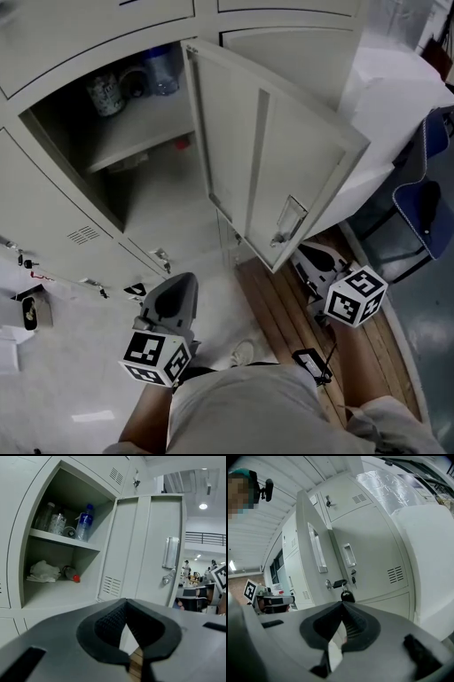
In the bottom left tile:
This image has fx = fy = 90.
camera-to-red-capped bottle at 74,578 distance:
45.9 centimeters.
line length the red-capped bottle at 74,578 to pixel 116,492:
46.0 centimeters.
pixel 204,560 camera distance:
376.2 centimeters.
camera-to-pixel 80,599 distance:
32.4 centimeters.
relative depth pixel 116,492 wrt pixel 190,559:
-418.8 centimeters.
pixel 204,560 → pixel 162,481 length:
547.2 centimeters.
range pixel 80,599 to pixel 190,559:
675.1 centimeters.
